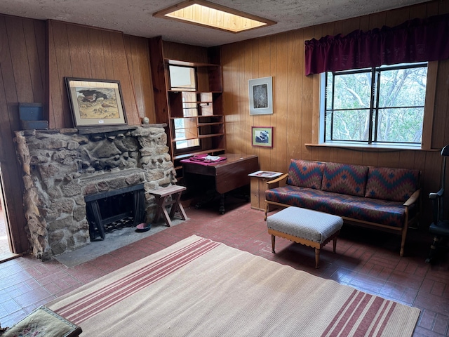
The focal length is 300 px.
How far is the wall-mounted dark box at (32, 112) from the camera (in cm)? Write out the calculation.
Edges: (18, 111), (43, 111)
Real size ≈ 26.3 cm
Apparent size = 43 − 18 = 25 px
Depth = focal length × real size ÷ apparent size = 300 × 26.3 ÷ 25 = 315.6 cm
